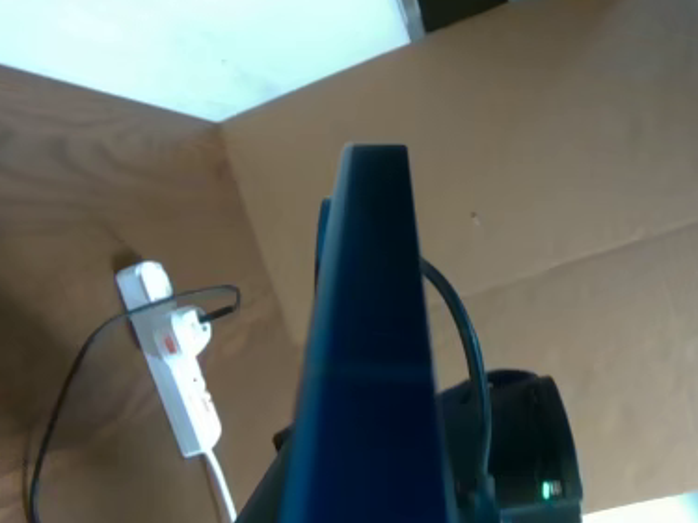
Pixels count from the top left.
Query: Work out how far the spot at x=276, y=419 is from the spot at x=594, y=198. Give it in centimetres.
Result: Best guess: 59cm.
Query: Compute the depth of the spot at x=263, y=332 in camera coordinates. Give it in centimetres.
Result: Depth: 96cm.
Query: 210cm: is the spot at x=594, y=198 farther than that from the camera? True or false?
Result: False.
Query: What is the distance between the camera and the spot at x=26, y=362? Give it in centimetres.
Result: Depth: 48cm.
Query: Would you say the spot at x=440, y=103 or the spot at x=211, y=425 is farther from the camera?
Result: The spot at x=440, y=103 is deeper.
